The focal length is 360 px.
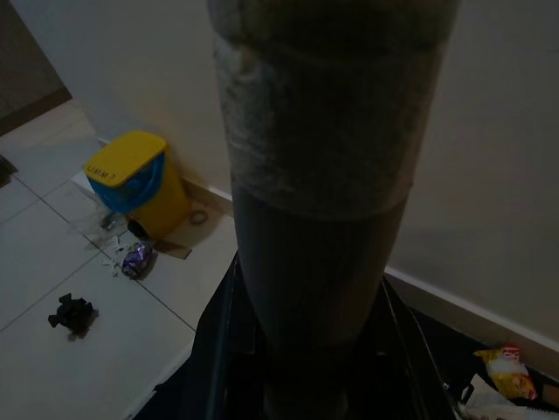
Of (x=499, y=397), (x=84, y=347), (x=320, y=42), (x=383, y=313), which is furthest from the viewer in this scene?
(x=84, y=347)

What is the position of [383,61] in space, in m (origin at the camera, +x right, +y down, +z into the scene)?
(0.013, -0.020, 0.047)

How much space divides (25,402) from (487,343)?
101.7 cm

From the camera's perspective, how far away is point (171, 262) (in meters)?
1.03

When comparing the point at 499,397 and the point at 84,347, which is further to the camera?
the point at 84,347

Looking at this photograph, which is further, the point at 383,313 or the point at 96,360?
the point at 96,360

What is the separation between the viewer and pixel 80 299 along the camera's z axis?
0.95 meters

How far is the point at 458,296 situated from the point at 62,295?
3.355 ft

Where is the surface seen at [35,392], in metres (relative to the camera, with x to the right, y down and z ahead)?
(-0.568, 0.423, 0.813)

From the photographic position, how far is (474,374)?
2.261 feet

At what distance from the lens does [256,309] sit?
67 millimetres

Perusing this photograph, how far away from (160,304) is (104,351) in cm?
16.3

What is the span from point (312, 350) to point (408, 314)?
0.02m

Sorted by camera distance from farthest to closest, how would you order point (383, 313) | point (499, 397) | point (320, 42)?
point (499, 397) → point (383, 313) → point (320, 42)

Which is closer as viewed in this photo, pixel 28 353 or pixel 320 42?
pixel 320 42

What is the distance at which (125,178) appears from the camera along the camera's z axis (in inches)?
37.47

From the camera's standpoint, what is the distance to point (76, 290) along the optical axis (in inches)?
39.56

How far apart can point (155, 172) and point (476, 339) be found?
884 mm

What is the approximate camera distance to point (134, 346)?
0.86m

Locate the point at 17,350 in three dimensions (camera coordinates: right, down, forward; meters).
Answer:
(-0.669, 0.358, 0.891)

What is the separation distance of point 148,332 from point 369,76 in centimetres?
95.4

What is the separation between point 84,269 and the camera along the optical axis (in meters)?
1.06

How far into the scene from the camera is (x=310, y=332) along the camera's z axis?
0.06 metres
